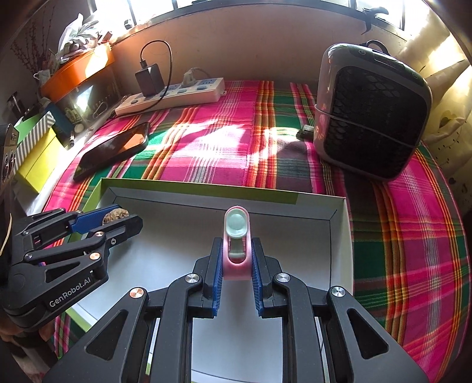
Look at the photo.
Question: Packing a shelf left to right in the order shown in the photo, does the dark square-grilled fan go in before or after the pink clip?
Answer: After

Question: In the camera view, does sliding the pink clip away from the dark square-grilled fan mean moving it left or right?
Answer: Left

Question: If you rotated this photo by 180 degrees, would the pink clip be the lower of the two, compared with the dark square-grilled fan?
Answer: No

